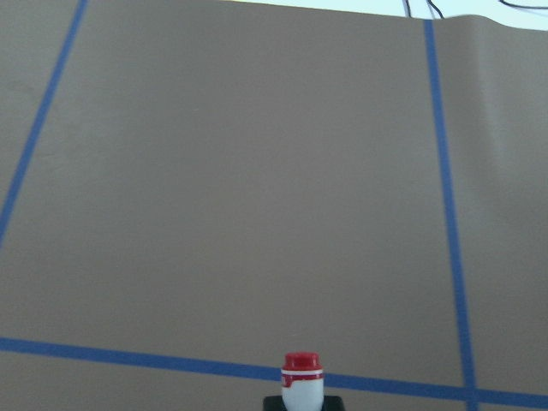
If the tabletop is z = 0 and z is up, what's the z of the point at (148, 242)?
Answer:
roughly 0.0 centimeters
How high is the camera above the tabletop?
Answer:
roughly 33.7 centimeters
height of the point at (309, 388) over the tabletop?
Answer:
roughly 17.2 centimeters
